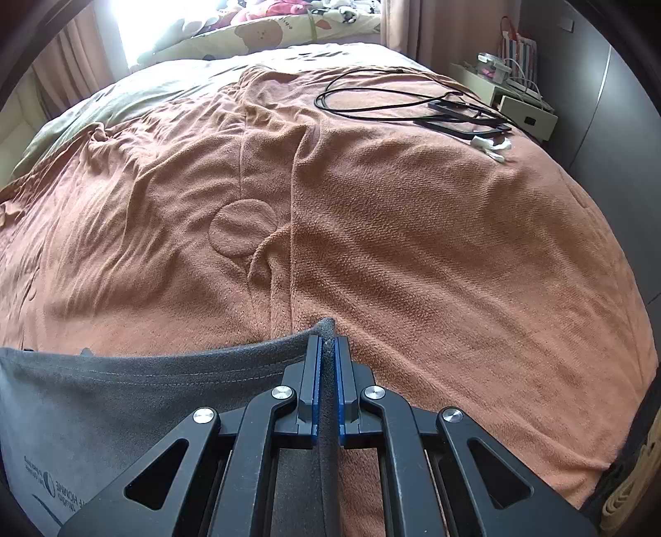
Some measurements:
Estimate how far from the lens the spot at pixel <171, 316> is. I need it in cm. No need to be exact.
Approximately 16 cm.
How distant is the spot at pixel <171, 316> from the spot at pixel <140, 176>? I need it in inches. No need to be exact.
Approximately 7 in.
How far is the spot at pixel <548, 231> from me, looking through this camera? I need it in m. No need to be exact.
Approximately 0.16 m.
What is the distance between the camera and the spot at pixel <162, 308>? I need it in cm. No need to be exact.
Approximately 16 cm.
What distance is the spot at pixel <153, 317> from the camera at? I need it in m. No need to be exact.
Approximately 0.16 m.
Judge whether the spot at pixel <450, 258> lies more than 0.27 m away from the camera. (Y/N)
N.
